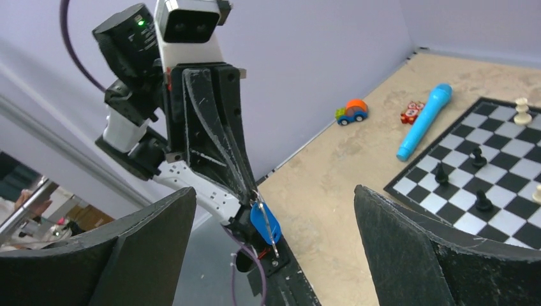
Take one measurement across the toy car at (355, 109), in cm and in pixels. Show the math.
True size ≈ 10.0 cm
Edges: (335, 115), (368, 107)
Size in pixels = sqrt((368 - 335)^2 + (115 - 107)^2) = 34 px
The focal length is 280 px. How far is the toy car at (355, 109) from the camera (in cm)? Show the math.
Depth = focal length * true size / size in pixels = 280 * 10.0 / 34 = 82.4 cm
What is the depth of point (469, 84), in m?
0.702
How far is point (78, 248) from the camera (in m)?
0.067
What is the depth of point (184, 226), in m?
0.132
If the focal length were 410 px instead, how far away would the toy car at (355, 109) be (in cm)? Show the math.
Depth = focal length * true size / size in pixels = 410 * 10.0 / 34 = 120.6 cm
